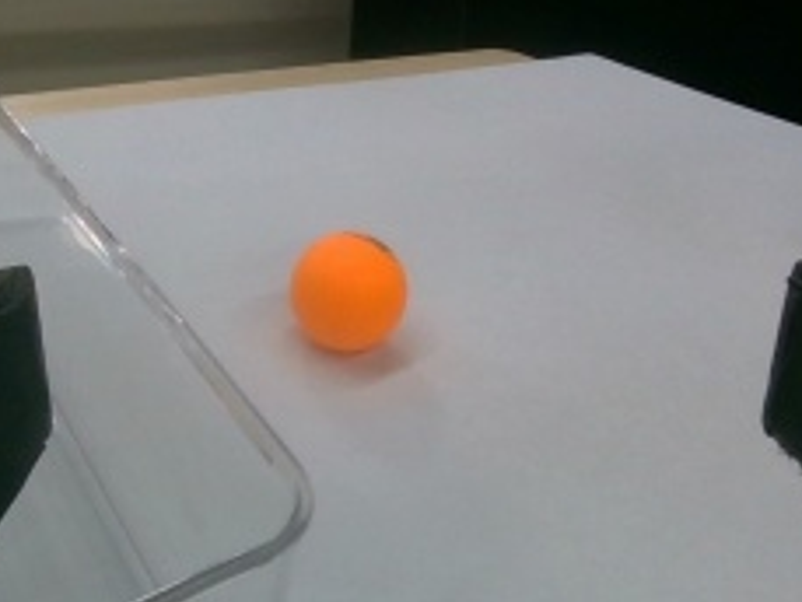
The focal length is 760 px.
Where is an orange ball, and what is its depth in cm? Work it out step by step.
Location: (348, 292)
Opposite edges: (350, 232), (350, 351)
Size in pixels = 351 - 232 = 119 px
Real size ≈ 3.9 cm
Distance = focal length × real size / size in pixels = 760 × 3.9 / 119 = 24.9 cm
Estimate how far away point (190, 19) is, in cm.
165.2
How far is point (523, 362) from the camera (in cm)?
27.1
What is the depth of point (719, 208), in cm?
40.9
